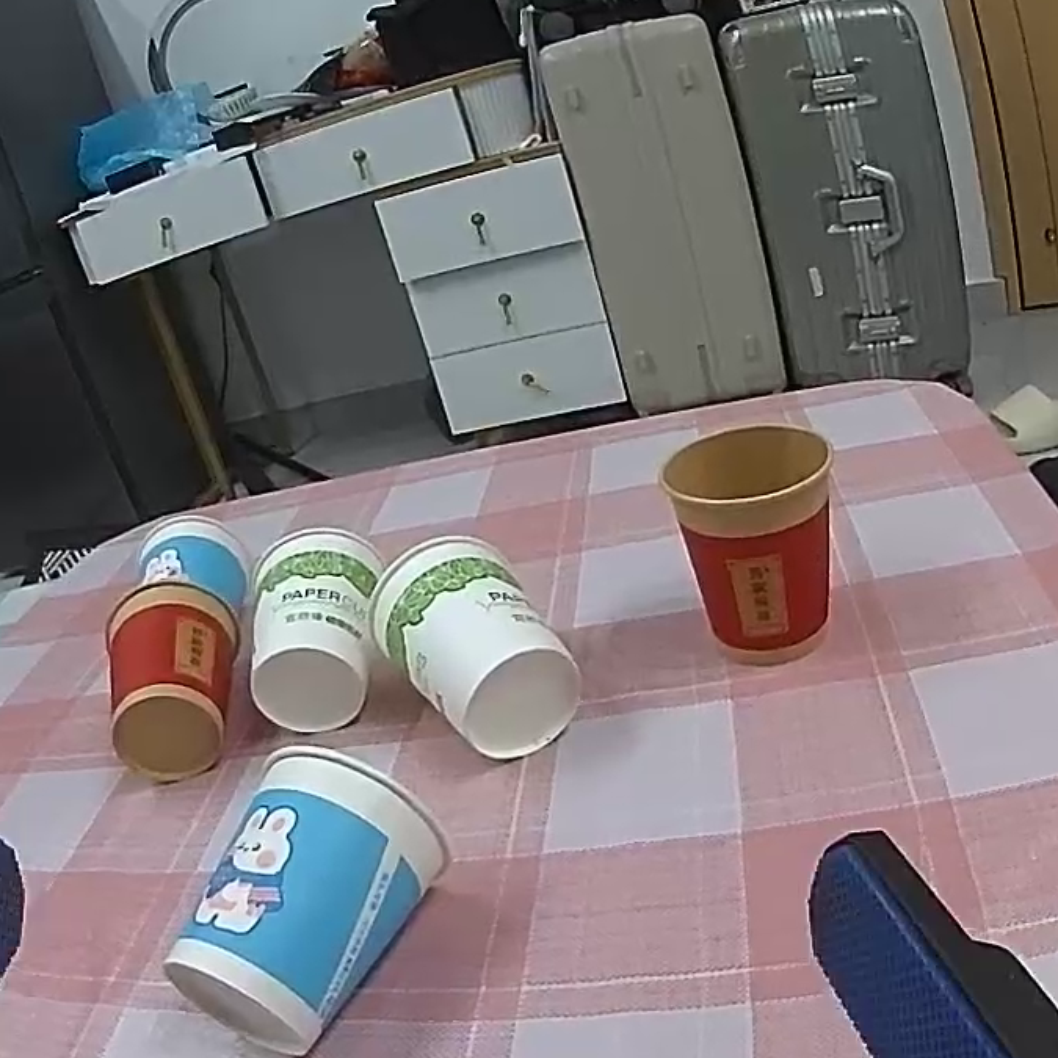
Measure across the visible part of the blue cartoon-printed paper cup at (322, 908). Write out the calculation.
Real span: about 6.1 cm
Endpoints: (220, 852), (387, 945)
Span in the image = sqrt((387 - 220)^2 + (945 - 852)^2) = 191 px
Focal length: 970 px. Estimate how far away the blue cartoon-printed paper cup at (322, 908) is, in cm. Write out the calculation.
Depth = focal length * real span / span in the image = 970 * 6.1 / 191 = 31.0 cm
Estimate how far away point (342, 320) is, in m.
2.266
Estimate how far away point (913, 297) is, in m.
1.450
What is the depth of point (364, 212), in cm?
208.9
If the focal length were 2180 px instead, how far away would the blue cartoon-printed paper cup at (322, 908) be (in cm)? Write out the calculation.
Depth = focal length * real span / span in the image = 2180 * 6.1 / 191 = 69.6 cm
